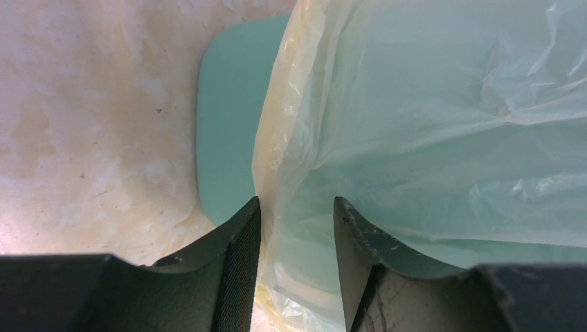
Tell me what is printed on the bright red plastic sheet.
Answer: The plastic is pale and translucent, not red, and no print is visible.
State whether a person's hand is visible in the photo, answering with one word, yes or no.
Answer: No
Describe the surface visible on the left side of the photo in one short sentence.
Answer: It is a mottled beige and tan surface that looks like stone or tile.
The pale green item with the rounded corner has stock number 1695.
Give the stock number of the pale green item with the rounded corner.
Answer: Stock number 1695
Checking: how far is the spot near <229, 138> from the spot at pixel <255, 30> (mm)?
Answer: 82
